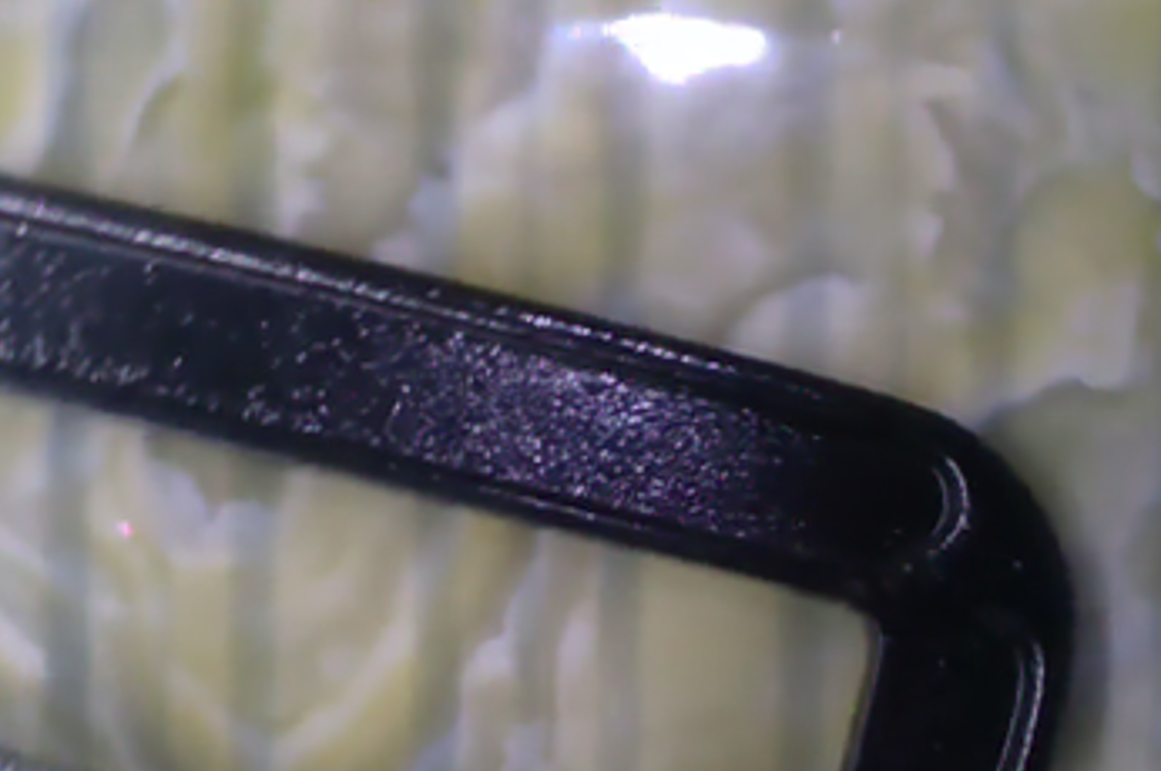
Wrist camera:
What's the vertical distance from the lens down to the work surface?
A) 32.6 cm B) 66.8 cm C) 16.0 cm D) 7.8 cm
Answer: A
